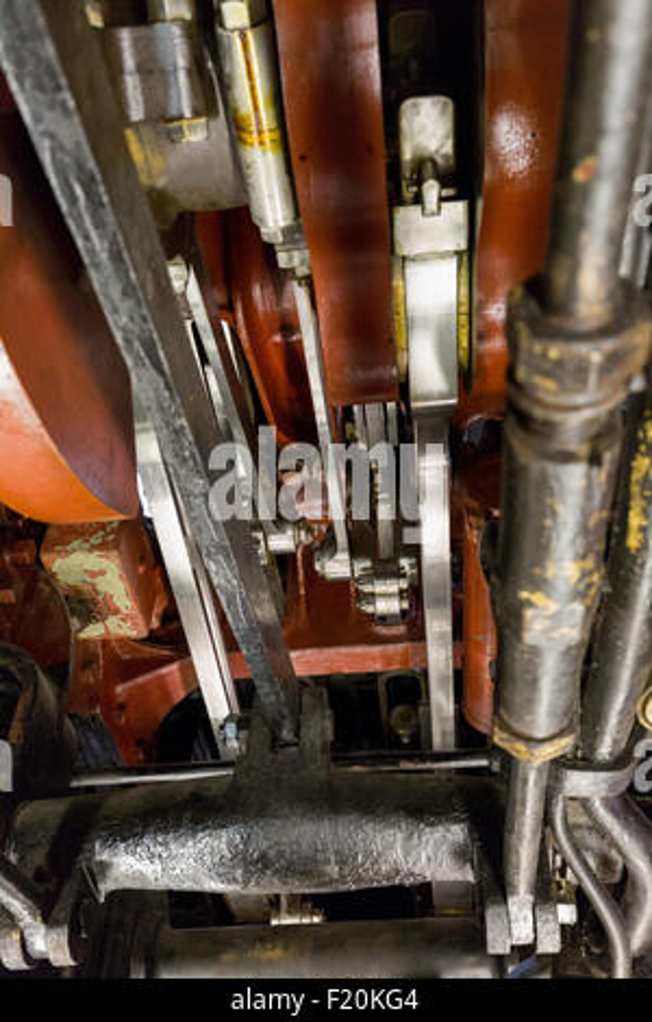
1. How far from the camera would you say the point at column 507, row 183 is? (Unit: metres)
1.155 metres from the camera.
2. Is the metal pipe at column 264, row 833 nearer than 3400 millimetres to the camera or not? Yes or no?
yes
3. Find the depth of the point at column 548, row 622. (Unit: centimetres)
About 101.1 centimetres.
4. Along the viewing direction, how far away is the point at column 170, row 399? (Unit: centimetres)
111.2 centimetres.
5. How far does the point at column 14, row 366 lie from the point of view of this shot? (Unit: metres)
Its depth is about 1.127 metres.
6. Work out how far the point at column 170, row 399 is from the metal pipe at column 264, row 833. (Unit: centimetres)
The distance is about 66.3 centimetres.
